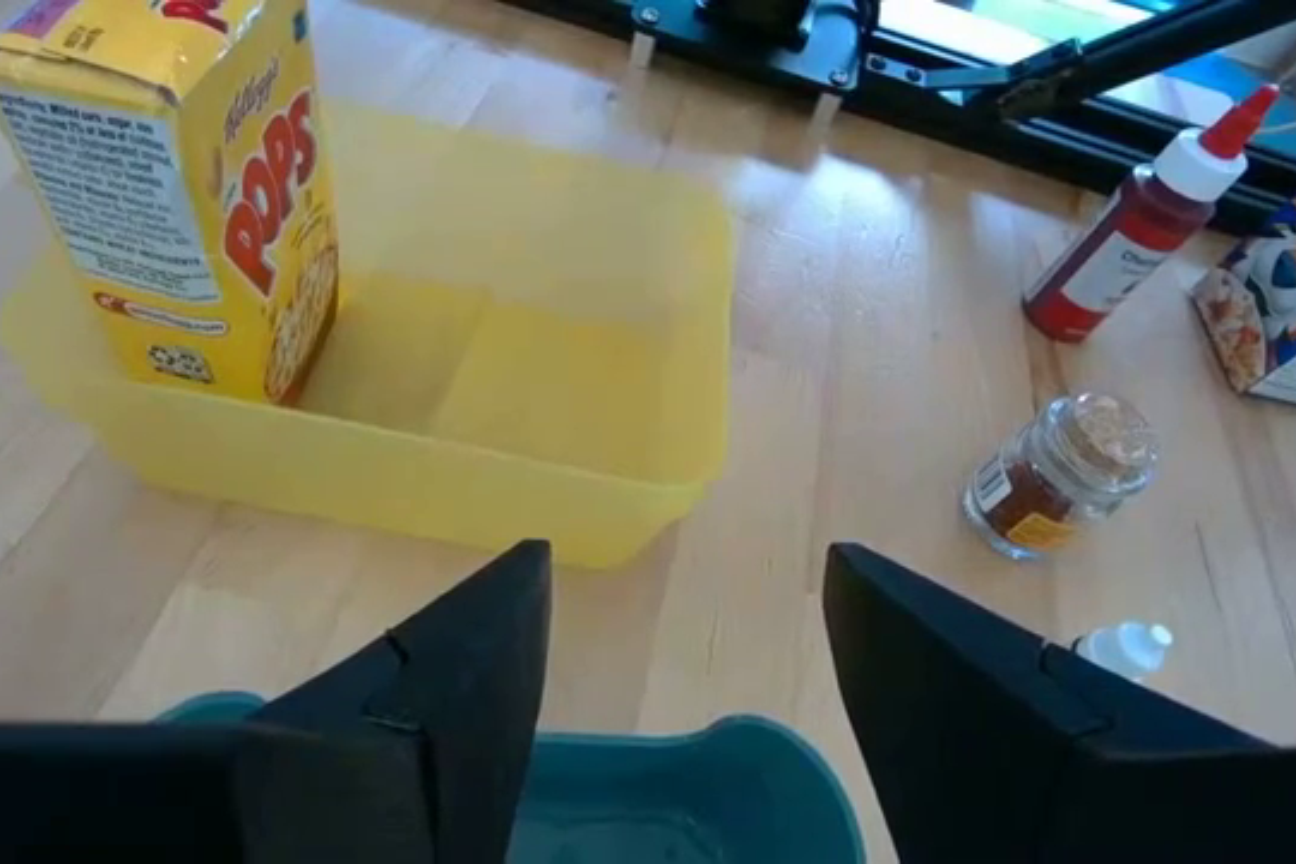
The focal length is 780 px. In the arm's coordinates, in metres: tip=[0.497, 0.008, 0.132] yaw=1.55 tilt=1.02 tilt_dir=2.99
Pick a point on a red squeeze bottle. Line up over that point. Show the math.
Red squeeze bottle: pixel (1165, 200)
Going straight down, the gripper lands at: (572, 765)
Offset right in the picture ≈ 0.221 m
Offset up in the picture ≈ 0.208 m
Picture right, in the arm's axes = (cos(yaw), sin(yaw)) = (cos(1.55), sin(1.55)) = (0.021, 1.000)
Picture up, in the arm's axes = (-sin(yaw), cos(yaw)) = (-1.000, 0.021)
Move = offset right × picture right + offset up × picture up = 0.221 × (0.021, 1.000) + 0.208 × (-1.000, 0.021) = (-0.203, 0.225) m
Goal = tip + move = (0.497, 0.008) + (-0.203, 0.225) = (0.294, 0.233) m
Distance to move = √((-0.203)² + 0.225²) = 0.303 m
Lined up already (within 0.02 m)? 0.303 ≥ 0.02, so no
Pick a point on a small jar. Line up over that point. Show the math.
Small jar: pixel (1074, 464)
Going straight down, the gripper lands at: (572, 765)
Offset right in the picture ≈ 0.158 m
Offset up in the picture ≈ 0.094 m
Picture right, in the arm's axes = (cos(yaw), sin(yaw)) = (cos(1.55), sin(1.55)) = (0.021, 1.000)
Picture up, in the arm's axes = (-sin(yaw), cos(yaw)) = (-1.000, 0.021)
Move = offset right × picture right + offset up × picture up = 0.158 × (0.021, 1.000) + 0.094 × (-1.000, 0.021) = (-0.091, 0.160) m
Goal = tip + move = (0.497, 0.008) + (-0.091, 0.160) = (0.406, 0.168) m
Distance to move = √((-0.091)² + 0.160²) = 0.184 m
Lined up already (within 0.02 m)? 0.184 ≥ 0.02, so no
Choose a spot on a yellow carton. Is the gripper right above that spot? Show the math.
Yellow carton: pixel (152, 92)
Going straight down, the gripper lands at: (572, 765)
Offset right in the picture ≈ -0.105 m
Offset up in the picture ≈ 0.099 m
Picture right, in the arm's axes = (cos(yaw), sin(yaw)) = (cos(1.55), sin(1.55)) = (0.021, 1.000)
Picture up, in the arm's axes = (-sin(yaw), cos(yaw)) = (-1.000, 0.021)
Move = offset right × picture right + offset up × picture up = -0.105 × (0.021, 1.000) + 0.099 × (-1.000, 0.021) = (-0.101, -0.103) m
Goal = tip + move = (0.497, 0.008) + (-0.101, -0.103) = (0.396, -0.095) m
Distance to move = √((-0.101)² + (-0.103)²) = 0.144 m
Lined up (within 0.02 m)? 0.144 ≥ 0.02, so no
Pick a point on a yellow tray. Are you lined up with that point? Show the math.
Yellow tray: pixel (507, 418)
Going straight down, the gripper lands at: (572, 765)
Offset right in the picture ≈ -0.023 m
Offset up in the picture ≈ 0.125 m
Picture right, in the arm's axes = (cos(yaw), sin(yaw)) = (cos(1.55), sin(1.55)) = (0.021, 1.000)
Picture up, in the arm's axes = (-sin(yaw), cos(yaw)) = (-1.000, 0.021)
Move = offset right × picture right + offset up × picture up = -0.023 × (0.021, 1.000) + 0.125 × (-1.000, 0.021) = (-0.125, -0.020) m
Goal = tip + move = (0.497, 0.008) + (-0.125, -0.020) = (0.372, -0.012) m
Distance to move = √((-0.125)² + (-0.020)²) = 0.127 m
Lined up (within 0.02 m)? 0.127 ≥ 0.02, so no
